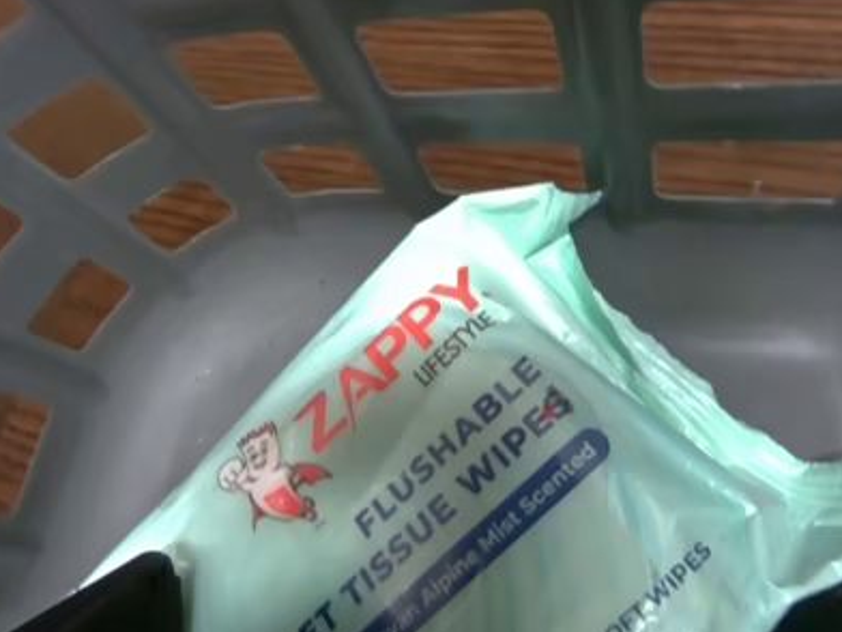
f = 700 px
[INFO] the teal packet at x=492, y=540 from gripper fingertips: 1.0 centimeters.
